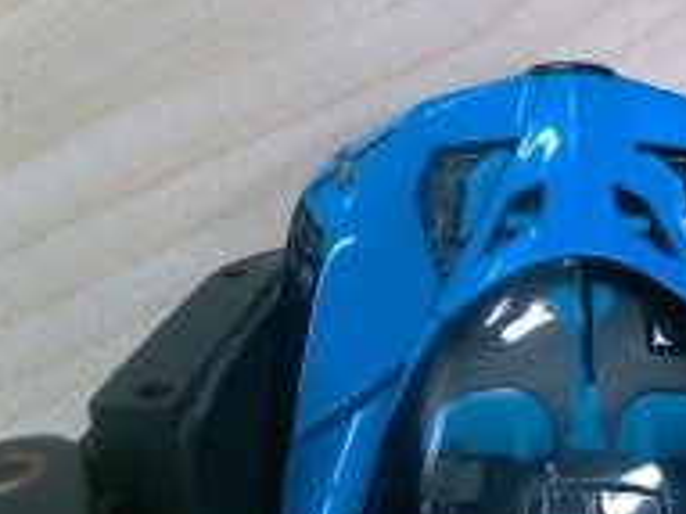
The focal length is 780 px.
Calculate the distance from the spot at pixel <170, 267> to the car located at <576, 357>. [mm] Digits only. 66
Calculate the distance from the spot at pixel <87, 141> to the spot at pixel <633, 177>. [mm] Digits only. 84
Calculate the distance from the spot at pixel <195, 55> to the spot at pixel <364, 26>. [mm] Digits only. 27
Calculate the distance from the spot at pixel <623, 235> to the spot at pixel <195, 84>. [mm] Digits only. 78
